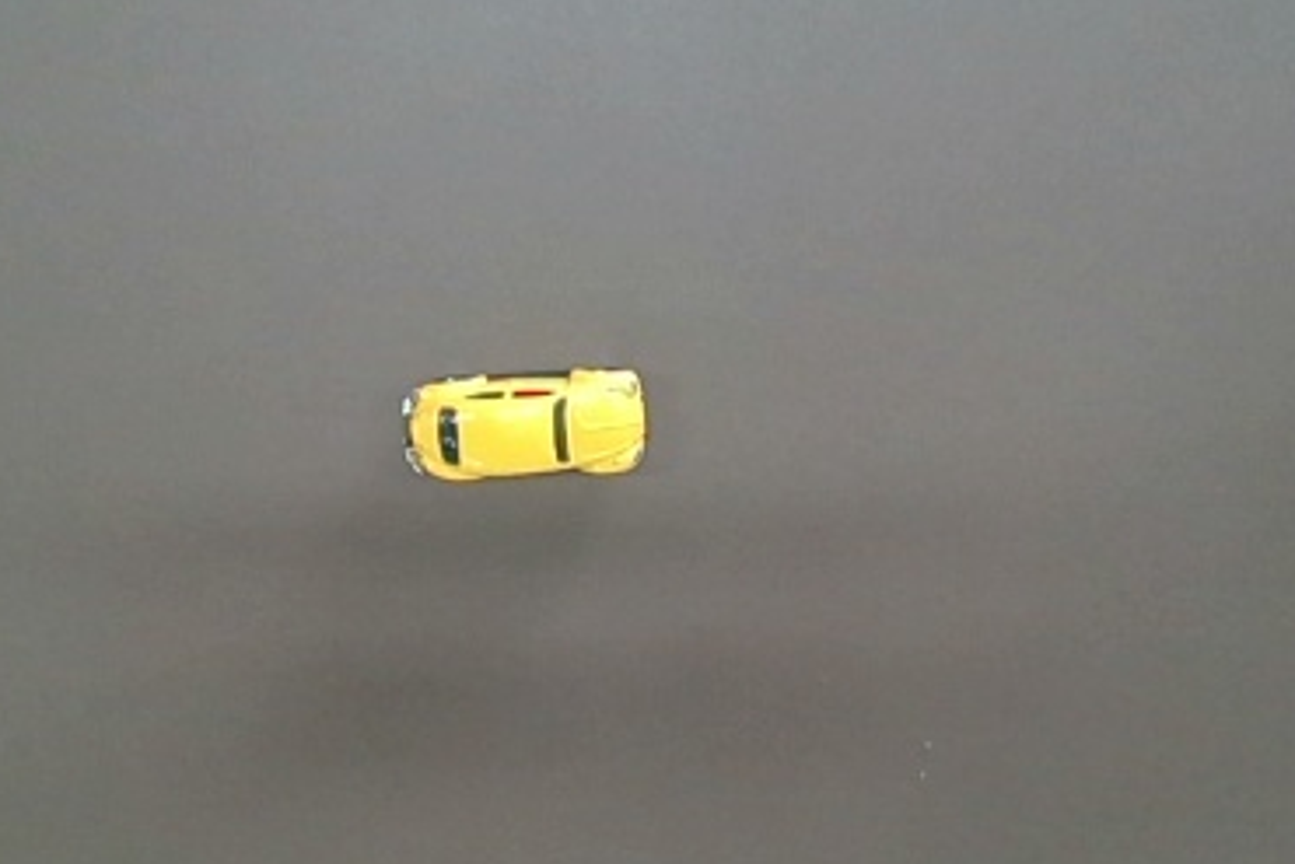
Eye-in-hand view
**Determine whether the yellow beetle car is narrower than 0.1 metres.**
Yes

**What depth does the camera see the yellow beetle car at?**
0.600 metres

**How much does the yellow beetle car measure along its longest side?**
0.108 metres

